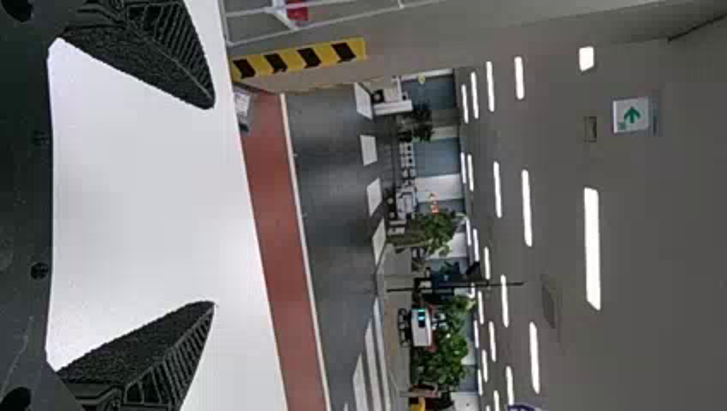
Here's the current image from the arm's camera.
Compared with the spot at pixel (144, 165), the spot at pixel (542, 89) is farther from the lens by four hundred sixty-two centimetres.
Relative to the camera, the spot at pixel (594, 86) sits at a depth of three hundred forty-nine centimetres.
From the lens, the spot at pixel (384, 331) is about six hundred seventy-nine centimetres away.
